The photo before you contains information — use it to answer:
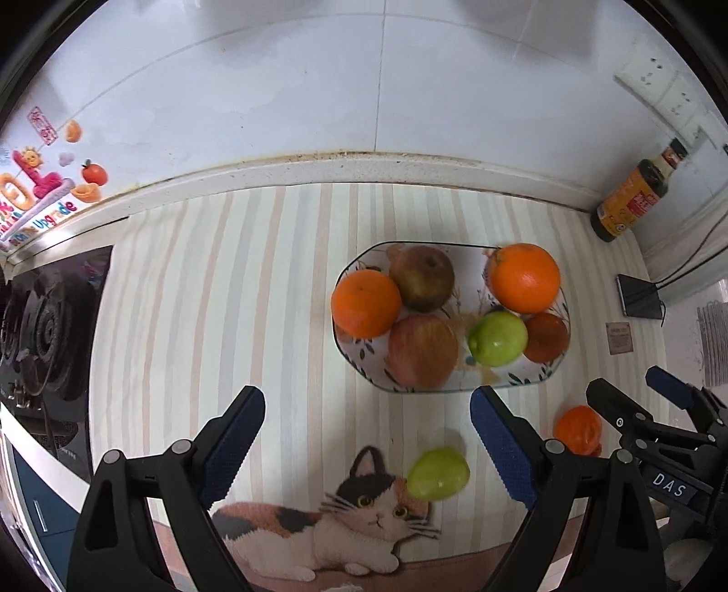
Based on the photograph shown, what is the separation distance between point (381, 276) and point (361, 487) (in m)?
0.208

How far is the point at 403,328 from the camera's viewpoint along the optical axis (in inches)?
9.00

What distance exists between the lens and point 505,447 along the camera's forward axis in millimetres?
79

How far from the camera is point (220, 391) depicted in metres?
0.263

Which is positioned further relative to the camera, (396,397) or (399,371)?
(396,397)

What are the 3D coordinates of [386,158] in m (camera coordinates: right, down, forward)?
(0.025, -0.188, 0.311)

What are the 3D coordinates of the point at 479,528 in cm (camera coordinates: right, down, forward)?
(12.7, 24.5, 22.1)

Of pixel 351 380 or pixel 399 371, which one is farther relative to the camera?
pixel 351 380

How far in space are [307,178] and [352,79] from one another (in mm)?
154

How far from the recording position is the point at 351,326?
0.235 meters

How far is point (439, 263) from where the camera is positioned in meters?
0.244

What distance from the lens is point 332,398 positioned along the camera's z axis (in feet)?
0.874

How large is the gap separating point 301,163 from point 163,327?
0.885 ft

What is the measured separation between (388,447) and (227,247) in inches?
11.72

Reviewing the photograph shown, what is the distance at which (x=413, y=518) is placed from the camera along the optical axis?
0.748ft

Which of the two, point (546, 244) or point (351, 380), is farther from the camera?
point (546, 244)

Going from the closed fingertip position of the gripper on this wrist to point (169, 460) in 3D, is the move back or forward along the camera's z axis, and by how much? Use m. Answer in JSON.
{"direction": "back", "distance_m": 0.072}

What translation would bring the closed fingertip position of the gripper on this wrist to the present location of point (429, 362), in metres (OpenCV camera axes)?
(0.050, 0.007, 0.084)

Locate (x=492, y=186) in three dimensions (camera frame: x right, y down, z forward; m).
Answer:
(0.182, -0.177, 0.346)

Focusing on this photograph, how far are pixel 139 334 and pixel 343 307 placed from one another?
282mm

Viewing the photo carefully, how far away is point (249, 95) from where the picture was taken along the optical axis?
0.689 ft

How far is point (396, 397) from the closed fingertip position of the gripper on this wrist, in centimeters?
15.0

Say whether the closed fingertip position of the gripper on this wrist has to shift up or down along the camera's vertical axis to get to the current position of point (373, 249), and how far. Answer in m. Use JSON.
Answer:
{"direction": "up", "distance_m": 0.097}

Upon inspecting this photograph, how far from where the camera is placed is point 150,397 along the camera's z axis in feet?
0.832

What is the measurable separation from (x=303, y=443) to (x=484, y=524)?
0.735 ft
